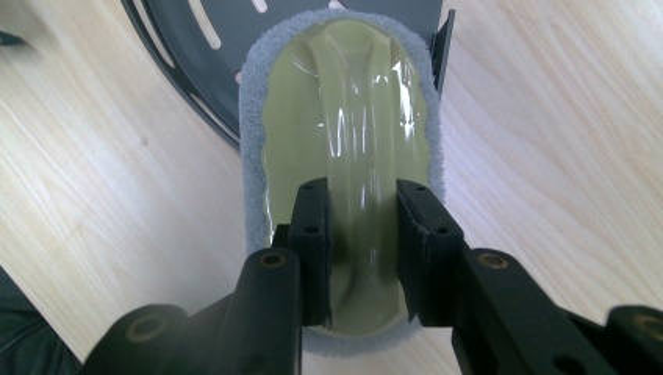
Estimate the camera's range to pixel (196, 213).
9.8 inches.

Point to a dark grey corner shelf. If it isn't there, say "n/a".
(188, 47)

